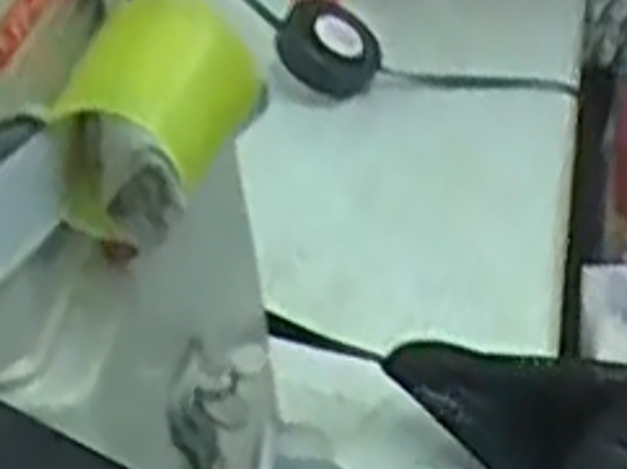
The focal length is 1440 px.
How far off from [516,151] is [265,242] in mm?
124

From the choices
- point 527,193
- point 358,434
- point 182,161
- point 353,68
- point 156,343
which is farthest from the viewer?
point 353,68

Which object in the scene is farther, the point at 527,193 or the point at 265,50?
the point at 265,50

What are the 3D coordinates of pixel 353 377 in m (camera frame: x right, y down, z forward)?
(0.016, 0.057, 0.576)

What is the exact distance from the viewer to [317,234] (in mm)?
667

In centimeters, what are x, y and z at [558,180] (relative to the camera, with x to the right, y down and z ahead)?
(11.2, -2.5, 66.2)

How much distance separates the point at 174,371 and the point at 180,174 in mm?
97

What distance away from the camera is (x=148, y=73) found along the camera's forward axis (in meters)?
0.352

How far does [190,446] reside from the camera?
0.432 metres

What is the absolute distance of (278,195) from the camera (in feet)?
2.256

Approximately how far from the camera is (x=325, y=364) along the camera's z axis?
22.95 inches

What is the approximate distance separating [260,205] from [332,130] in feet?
0.170

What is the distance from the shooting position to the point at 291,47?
0.760m

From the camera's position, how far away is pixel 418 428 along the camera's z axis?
0.556 m

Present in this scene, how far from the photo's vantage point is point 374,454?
0.575 meters

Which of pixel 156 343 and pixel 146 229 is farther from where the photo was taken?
pixel 156 343

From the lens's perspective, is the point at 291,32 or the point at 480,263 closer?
the point at 480,263

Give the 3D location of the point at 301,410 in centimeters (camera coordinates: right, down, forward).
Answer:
(-0.5, 7.3, 59.7)

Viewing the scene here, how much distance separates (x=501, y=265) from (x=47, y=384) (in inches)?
12.10

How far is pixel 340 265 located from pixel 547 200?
9.8 cm

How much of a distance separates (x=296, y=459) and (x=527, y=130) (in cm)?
22.5

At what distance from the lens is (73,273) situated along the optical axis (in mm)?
372

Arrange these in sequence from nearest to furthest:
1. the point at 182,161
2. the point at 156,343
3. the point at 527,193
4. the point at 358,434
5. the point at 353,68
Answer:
the point at 182,161 → the point at 156,343 → the point at 358,434 → the point at 527,193 → the point at 353,68
